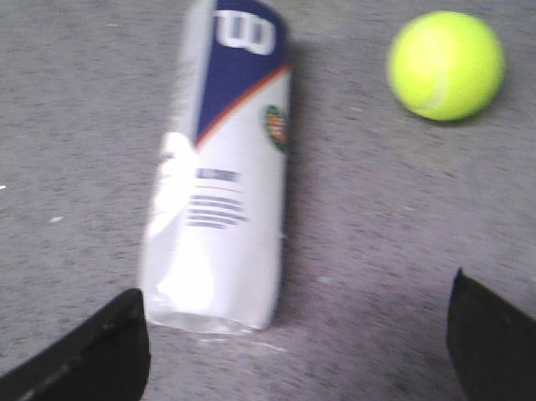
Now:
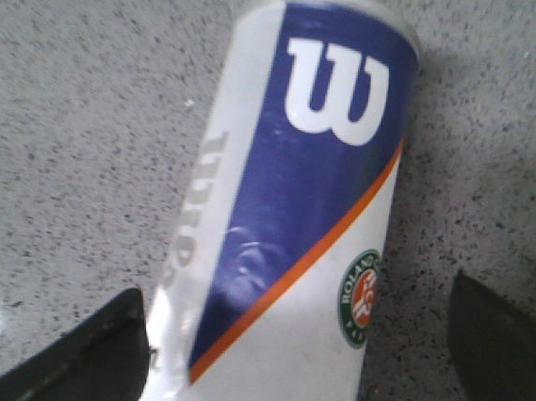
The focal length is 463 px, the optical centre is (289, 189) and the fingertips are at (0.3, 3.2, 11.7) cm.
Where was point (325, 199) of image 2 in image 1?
[246, 72]
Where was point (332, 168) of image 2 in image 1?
[248, 61]
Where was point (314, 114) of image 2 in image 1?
[235, 39]
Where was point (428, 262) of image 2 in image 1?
[317, 143]
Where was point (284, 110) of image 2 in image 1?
[220, 39]
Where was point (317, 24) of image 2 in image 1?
[231, 3]
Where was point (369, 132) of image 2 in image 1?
[265, 50]
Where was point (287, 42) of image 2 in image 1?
[217, 11]
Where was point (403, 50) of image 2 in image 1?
[278, 17]
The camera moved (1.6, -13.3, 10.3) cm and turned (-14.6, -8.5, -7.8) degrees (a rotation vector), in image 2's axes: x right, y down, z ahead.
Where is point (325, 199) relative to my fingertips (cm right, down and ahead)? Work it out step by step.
Match in image 1: (246, 72)
Lens distortion: small
Corrected for the turn = (246, 72) rotated by (14.6, 8.5, 7.8) degrees = (341, -66)
Disparity in y = -66 - 199 = -265 px
Pixels from centre = -66 - 189 = -255 px
Depth = (focal length * move down - pixels from centre * move ahead) / disparity = (463 * (-13.3) - (-255) * 10.3) / (-265) = (-6157.9 - (-2626.5)) / (-265) = -3531.4 / (-265) = 13.3 cm
Right of the camera = (x - centre x) * depth / focal length = (325 - 289) * 13.3 / 463 = 1.0 cm
Down from the camera = (y - centre y) * depth / focal length = (199 - 189) * 13.3 / 463 = 0.3 cm
From the fingertips = (right, down, depth) - fingertips = (1.0, 0.3, 13.3) - (0.3, 3.2, 11.7) = (0.7, -2.9, 1.6) cm
Would closing now pinch that exact spot? no
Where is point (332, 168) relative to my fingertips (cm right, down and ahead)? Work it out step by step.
Match in image 1: (248, 61)
Lens distortion: small
Corrected for the turn = (248, 61) rotated by (14.6, 8.5, 7.8) degrees = (345, -79)
Disparity in y = -79 - 168 = -247 px
Pixels from centre = -79 - 189 = -268 px
Depth = (focal length * move down - pixels from centre * move ahead) / disparity = (463 * (-13.3) - (-268) * 10.3) / (-247) = (-6157.9 - (-2760.4)) / (-247) = -3397.5 / (-247) = 13.8 cm
Right of the camera = (x - centre x) * depth / focal length = (332 - 289) * 13.8 / 463 = 1.3 cm
Down from the camera = (y - centre y) * depth / focal length = (168 - 189) * 13.8 / 463 = -0.6 cm
From the fingertips = (right, down, depth) - fingertips = (1.3, -0.6, 13.8) - (0.3, 3.2, 11.7) = (1.0, -3.8, 2.1) cm
Would closing now pinch that exact spot? no
